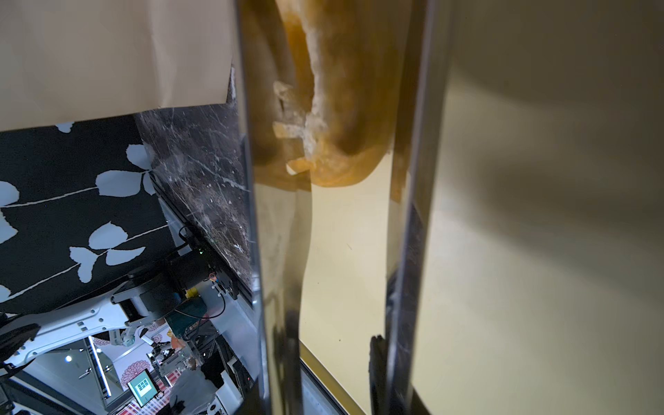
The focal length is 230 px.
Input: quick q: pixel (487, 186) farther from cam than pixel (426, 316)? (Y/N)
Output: N
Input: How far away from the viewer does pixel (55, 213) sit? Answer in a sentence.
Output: From the lens, pixel (55, 213) is about 52.3cm away.
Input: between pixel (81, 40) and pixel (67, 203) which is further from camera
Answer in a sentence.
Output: Between pixel (81, 40) and pixel (67, 203), the object deeper in the scene is pixel (67, 203).
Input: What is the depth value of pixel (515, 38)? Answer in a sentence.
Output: The distance between the lens and pixel (515, 38) is 7.8cm.
